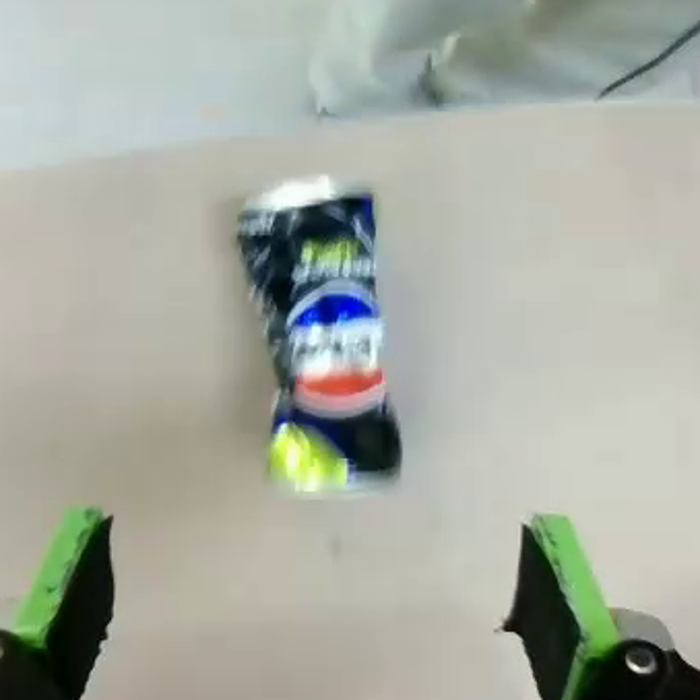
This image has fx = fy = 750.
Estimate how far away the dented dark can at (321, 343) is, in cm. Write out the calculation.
Actual size ≈ 10.8 cm
Opposite edges: (300, 181), (341, 488)
Size in the image = √((341 − 300)² + (488 − 181)²) = 310 px
Depth = focal length × actual size ÷ size in the image = 750 × 10.8 ÷ 310 = 26.1 cm
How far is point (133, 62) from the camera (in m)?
1.103
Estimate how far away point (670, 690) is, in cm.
8.8
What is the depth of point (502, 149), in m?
0.305
